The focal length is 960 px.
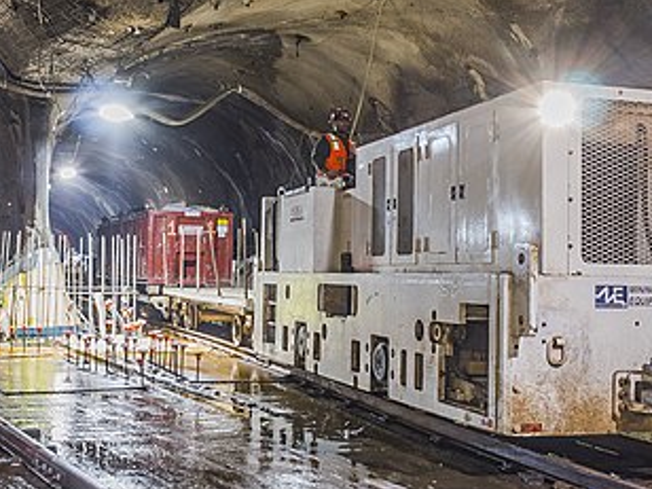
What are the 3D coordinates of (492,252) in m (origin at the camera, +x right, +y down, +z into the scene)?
(1.11, 0.05, 6.55)

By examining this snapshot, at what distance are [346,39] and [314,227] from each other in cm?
715

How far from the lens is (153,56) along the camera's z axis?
51.4 ft

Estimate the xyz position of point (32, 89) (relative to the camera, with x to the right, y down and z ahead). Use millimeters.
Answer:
(-4730, -2493, 15285)

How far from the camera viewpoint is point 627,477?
6.26 m

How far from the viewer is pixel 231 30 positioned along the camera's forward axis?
15.1 m

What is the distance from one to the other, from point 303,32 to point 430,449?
31.9ft

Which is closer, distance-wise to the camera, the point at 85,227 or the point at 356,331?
the point at 356,331

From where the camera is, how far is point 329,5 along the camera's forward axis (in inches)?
551

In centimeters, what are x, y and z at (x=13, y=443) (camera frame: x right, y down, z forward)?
(-217, 138, 662)

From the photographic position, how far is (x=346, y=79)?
16.5 metres

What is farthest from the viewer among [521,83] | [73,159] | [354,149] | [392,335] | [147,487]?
[73,159]

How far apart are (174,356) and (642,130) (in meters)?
8.42

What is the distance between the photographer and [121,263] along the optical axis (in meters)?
23.3

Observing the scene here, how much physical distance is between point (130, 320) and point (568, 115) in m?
11.1

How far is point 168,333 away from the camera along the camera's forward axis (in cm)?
1594

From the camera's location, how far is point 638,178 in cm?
637

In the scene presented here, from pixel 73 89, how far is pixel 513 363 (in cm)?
1171

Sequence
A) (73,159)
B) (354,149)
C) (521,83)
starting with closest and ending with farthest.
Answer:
(354,149) → (521,83) → (73,159)

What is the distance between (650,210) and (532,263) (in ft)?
3.20

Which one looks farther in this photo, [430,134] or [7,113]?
[7,113]

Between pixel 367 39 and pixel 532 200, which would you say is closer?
pixel 532 200

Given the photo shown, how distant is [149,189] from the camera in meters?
26.0
